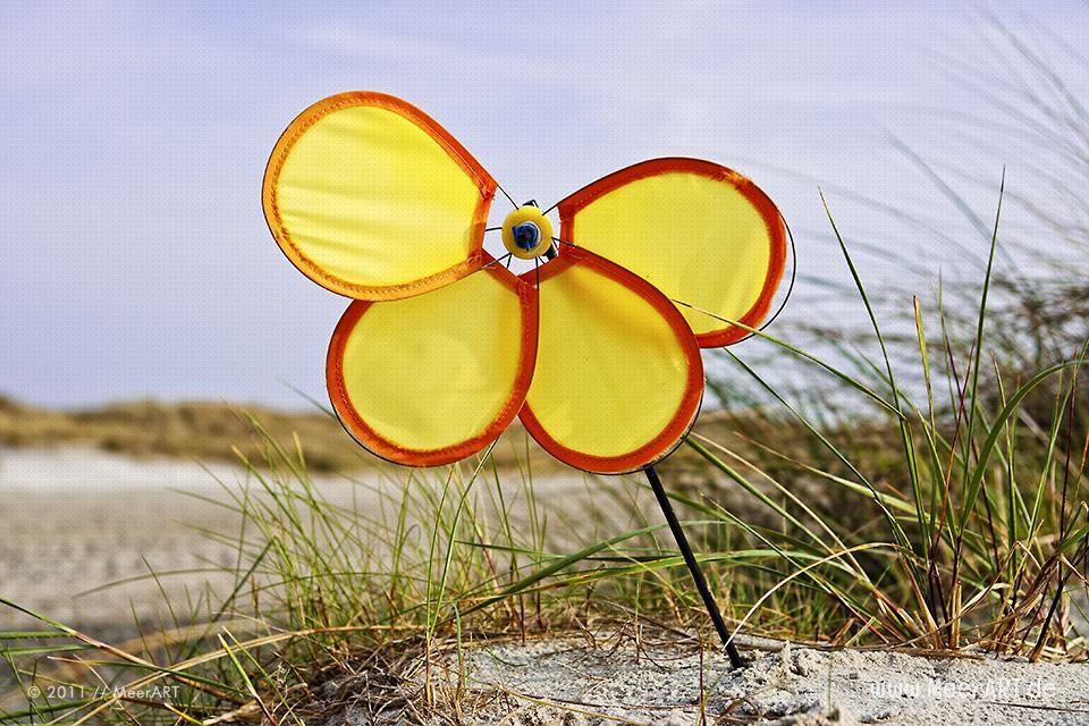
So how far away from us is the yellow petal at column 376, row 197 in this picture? Roughly 85.6 centimeters.
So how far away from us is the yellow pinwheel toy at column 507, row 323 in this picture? Roughly 84.9 centimeters.
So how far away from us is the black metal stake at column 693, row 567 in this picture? Roughly 83.0 centimeters.
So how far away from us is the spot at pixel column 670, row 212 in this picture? Roughly 85.3 centimeters.
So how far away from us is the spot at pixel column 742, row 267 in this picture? Roughly 84.9 centimeters.
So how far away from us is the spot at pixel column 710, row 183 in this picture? Roughly 84.8 centimeters.
